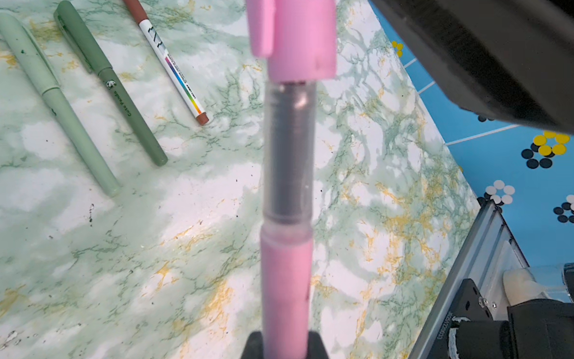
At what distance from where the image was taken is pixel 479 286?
501 mm

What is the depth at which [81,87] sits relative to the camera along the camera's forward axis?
9.46 inches

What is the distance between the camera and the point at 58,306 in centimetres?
19.8

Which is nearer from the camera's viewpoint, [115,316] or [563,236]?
[115,316]

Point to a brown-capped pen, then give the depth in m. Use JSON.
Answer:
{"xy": [160, 49], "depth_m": 0.281}

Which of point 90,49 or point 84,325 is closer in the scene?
point 84,325

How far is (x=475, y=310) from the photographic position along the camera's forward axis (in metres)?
0.457

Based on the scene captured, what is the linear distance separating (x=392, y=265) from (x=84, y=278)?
321mm

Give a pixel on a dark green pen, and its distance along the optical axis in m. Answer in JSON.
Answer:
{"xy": [109, 82], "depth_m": 0.244}

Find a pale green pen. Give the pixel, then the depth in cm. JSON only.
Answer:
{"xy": [55, 94], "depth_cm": 21.9}

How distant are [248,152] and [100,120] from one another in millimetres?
130

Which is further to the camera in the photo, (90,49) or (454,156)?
(454,156)

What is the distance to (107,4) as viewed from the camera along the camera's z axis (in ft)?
0.891

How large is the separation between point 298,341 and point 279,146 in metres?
0.045

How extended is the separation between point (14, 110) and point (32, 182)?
0.159 ft

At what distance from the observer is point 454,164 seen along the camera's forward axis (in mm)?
585

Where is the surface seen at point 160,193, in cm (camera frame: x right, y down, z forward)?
(-9.9, 0.9, 25.4)

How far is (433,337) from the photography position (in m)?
0.401

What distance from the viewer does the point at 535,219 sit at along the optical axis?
60.0 cm

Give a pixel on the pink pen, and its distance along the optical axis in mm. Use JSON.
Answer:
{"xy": [285, 290], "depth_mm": 73}

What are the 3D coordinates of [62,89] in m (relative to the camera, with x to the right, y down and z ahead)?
(-0.165, -0.063, 0.232)
